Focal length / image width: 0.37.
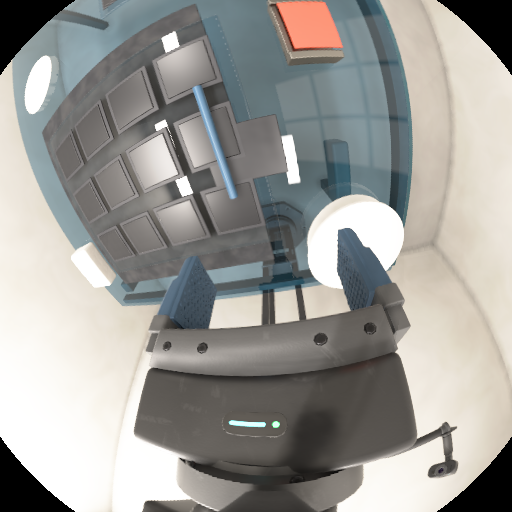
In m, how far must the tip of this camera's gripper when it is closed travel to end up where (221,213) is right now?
0.27

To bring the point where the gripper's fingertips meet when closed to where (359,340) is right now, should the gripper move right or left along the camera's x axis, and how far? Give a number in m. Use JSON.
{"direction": "right", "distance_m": 0.024}

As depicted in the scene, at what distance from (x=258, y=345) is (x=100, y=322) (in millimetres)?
1440

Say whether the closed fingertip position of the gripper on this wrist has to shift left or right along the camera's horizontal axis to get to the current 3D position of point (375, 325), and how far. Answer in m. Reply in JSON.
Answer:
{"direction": "right", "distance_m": 0.031}

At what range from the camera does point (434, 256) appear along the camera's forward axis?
115.9 centimetres

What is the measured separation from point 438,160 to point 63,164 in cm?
198.0

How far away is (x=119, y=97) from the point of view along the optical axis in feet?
0.66

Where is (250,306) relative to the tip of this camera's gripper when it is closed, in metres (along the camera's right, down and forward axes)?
(-0.051, 0.373, 1.250)

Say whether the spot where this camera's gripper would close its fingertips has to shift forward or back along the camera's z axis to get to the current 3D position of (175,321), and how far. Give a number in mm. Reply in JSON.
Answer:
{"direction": "back", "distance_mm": 40}

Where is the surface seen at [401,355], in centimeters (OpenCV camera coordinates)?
(84.8, 58.0, 76.1)

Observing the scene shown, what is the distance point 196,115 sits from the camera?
25.1 centimetres

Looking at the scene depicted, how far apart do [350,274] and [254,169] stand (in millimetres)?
282

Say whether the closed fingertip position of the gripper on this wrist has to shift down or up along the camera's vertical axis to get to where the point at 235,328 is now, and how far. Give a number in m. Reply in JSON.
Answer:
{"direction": "down", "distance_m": 0.022}

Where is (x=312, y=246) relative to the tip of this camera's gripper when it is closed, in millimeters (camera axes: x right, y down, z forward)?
(106, -25, 245)

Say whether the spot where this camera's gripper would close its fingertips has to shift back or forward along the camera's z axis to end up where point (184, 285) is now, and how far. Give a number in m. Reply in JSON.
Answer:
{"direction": "back", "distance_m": 0.025}

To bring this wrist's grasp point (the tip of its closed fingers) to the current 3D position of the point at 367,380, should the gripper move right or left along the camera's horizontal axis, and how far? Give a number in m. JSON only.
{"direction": "right", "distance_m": 0.023}

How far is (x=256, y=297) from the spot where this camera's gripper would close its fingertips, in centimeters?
134.1

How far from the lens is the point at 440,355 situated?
62.7cm

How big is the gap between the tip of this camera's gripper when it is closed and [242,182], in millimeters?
250

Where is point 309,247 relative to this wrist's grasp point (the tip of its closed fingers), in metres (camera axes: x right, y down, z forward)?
(0.102, -0.023, 0.252)
